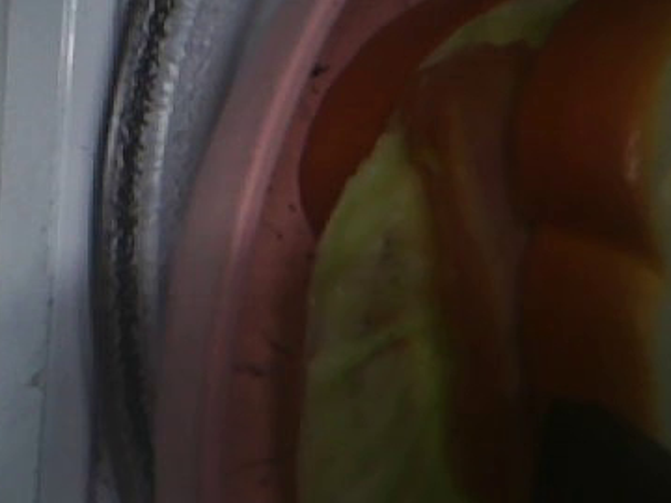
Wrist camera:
range the sandwich seen at (500,248) to the pink plate seen at (230,375)	5.2 cm
camera range to the pink plate seen at (230,375)	11.2 cm
the spot at pixel (599,60) ↔ the spot at pixel (621,343) distance	4.2 cm
d(the spot at pixel (465,209), the spot at pixel (69,325))	6.3 cm
camera depth of the sandwich seen at (500,248)	14.5 cm
the spot at pixel (472,302) depth value	14.5 cm
